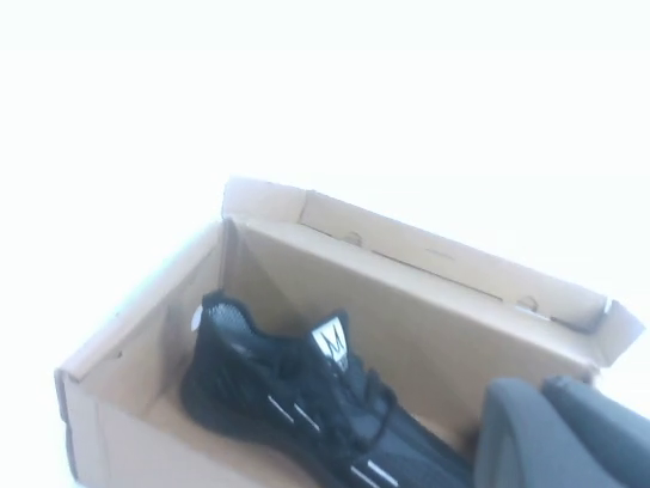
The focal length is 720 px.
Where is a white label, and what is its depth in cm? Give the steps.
Location: (330, 335)
Endpoints: (324, 324), (343, 369)
Apparent span = √((343 - 324)² + (369 - 324)²) = 49 px
Actual span ≈ 3.5 cm
Depth = focal length · actual span / apparent span = 720 · 3.5 / 49 = 51.4 cm
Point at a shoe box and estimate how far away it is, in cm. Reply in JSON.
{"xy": [449, 317], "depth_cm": 53.9}
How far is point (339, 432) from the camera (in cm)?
50.4
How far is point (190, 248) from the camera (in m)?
0.558
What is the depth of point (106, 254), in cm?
74.6
